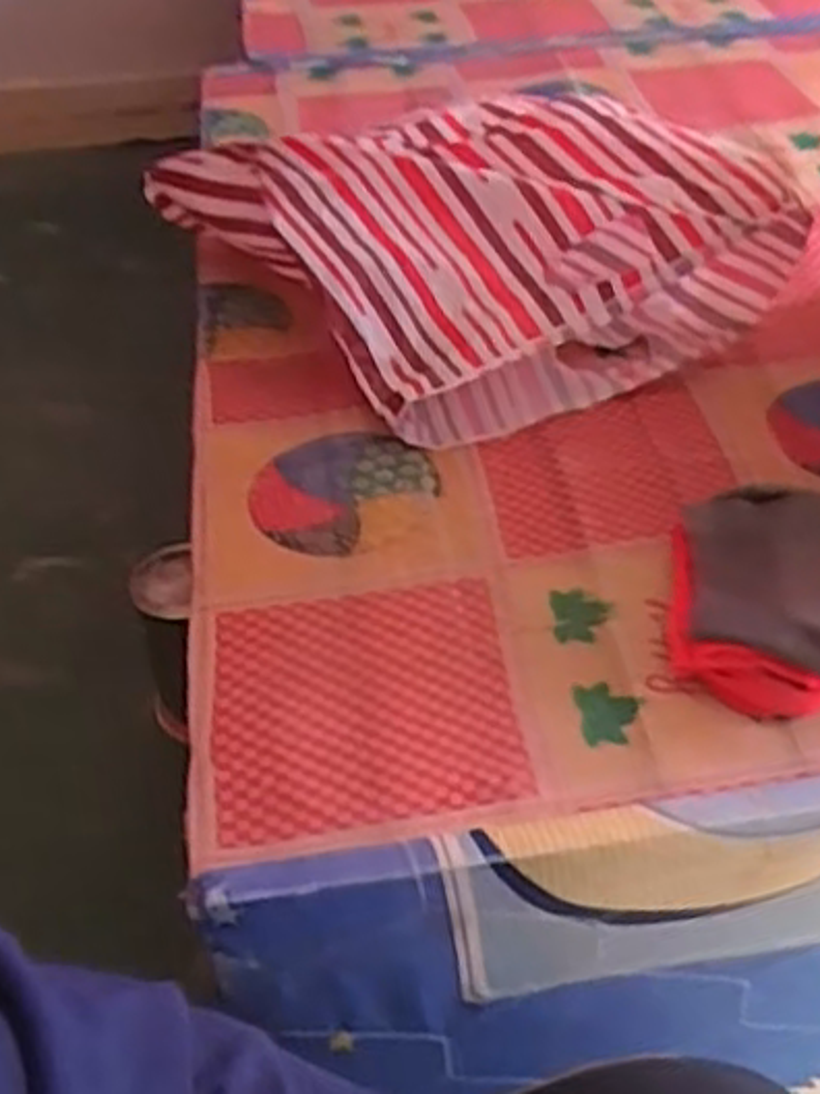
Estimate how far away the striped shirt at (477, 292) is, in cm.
85.8
